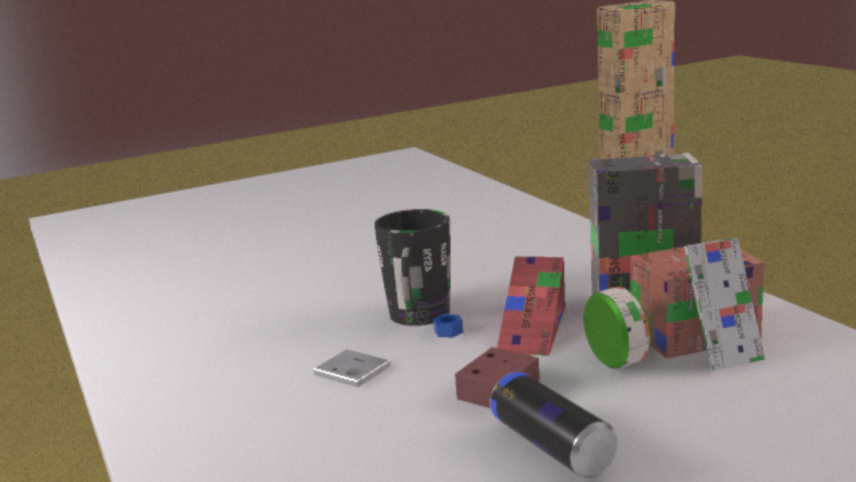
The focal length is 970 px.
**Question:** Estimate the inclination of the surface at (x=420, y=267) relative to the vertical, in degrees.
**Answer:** 4

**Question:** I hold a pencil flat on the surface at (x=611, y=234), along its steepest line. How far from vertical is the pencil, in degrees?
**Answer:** 0

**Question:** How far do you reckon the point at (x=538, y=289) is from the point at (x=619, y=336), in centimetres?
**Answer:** 17.6

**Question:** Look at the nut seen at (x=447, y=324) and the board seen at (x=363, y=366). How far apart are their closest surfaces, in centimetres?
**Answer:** 9.0

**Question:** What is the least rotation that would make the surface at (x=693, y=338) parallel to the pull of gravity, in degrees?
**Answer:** 0

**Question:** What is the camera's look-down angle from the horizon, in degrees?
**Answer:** 19

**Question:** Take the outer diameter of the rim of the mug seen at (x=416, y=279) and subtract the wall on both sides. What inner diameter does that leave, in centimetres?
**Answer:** 8.6

